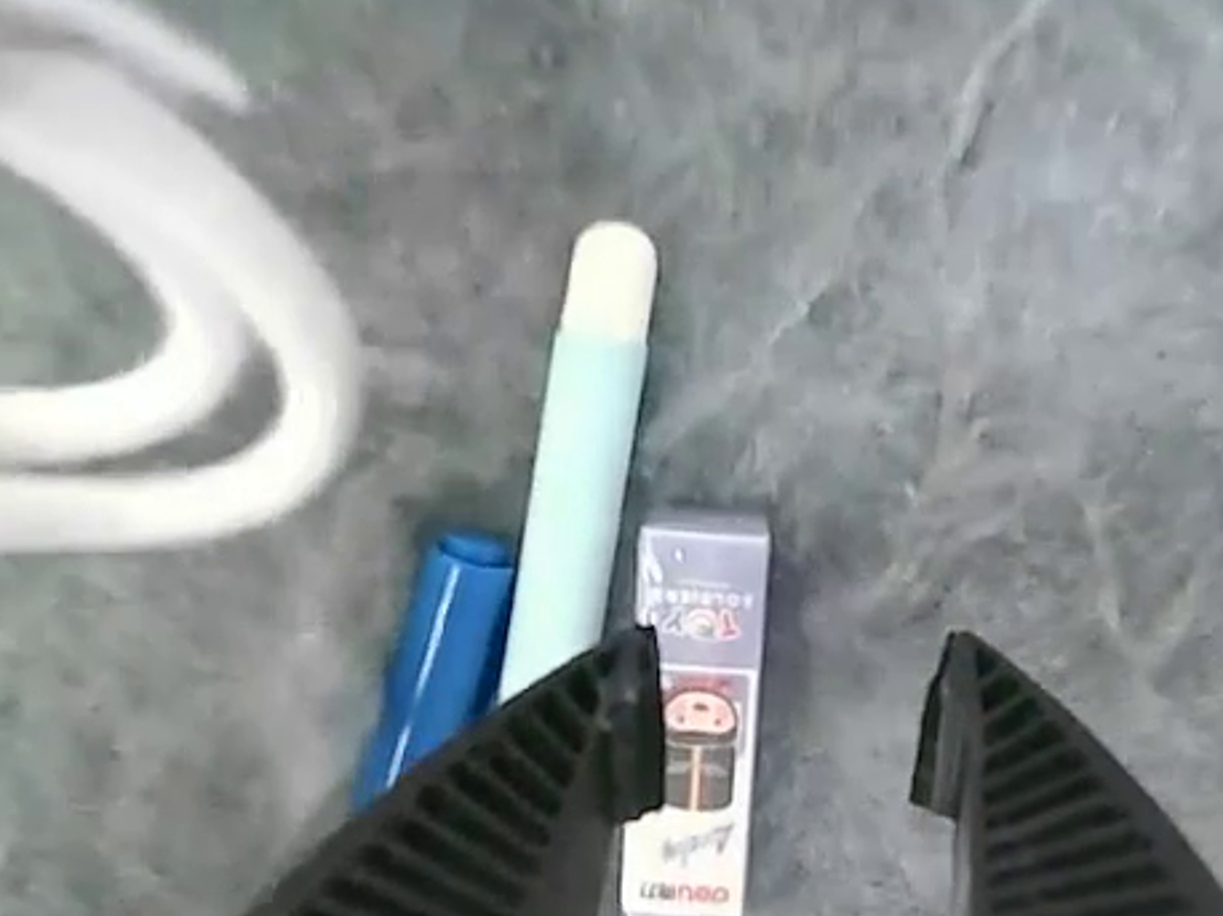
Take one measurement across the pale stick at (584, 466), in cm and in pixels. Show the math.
Physical size ≈ 1.2 cm
Edge pixels: (536, 459), (628, 473)
Size in pixels = sqrt((628 - 536)^2 + (473 - 459)^2) = 93 px
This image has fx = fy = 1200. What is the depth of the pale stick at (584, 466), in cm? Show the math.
Distance from the camera = focal length * physical size / size in pixels = 1200 * 1.2 / 93 = 15.5 cm
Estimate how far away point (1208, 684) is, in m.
0.164
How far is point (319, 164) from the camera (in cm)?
15.7
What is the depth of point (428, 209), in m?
0.157
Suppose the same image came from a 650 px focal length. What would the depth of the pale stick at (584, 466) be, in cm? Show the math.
Distance from the camera = focal length * physical size / size in pixels = 650 * 1.2 / 93 = 8.4 cm
